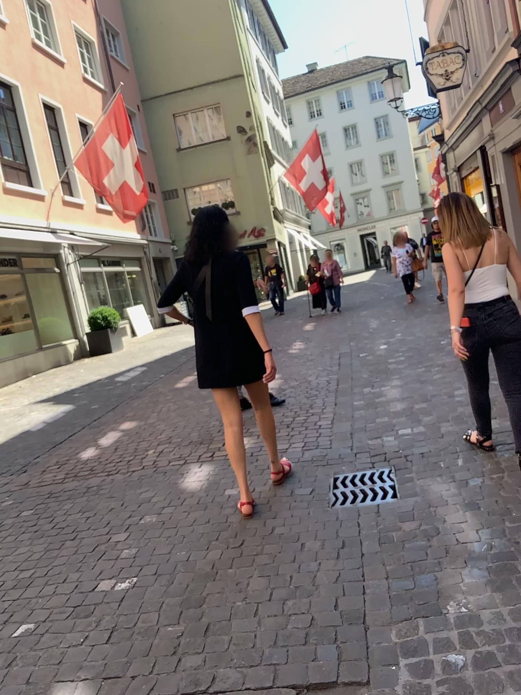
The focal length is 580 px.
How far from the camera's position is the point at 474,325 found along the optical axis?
3.07 m

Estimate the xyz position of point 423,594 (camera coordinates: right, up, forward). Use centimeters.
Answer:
(61, -94, 219)

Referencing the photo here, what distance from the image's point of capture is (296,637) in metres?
2.08

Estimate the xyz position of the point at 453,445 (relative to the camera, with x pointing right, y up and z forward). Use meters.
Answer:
(1.21, -0.63, 3.66)

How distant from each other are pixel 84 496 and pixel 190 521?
106 centimetres

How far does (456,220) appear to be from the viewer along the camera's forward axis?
3.12 meters

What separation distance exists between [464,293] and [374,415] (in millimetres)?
1804

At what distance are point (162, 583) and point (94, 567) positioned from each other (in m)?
0.46

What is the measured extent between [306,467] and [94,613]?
172 centimetres

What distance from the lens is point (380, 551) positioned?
257 centimetres

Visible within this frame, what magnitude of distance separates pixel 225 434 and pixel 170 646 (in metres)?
1.24

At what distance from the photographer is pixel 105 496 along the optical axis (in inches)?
152

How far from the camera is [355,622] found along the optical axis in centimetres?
211

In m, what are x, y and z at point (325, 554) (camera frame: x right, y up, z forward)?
(0.29, -0.95, 2.63)

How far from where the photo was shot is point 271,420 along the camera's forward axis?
11.9 ft

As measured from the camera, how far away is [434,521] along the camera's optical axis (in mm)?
2736

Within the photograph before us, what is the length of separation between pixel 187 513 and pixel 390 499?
116 centimetres

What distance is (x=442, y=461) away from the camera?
344cm
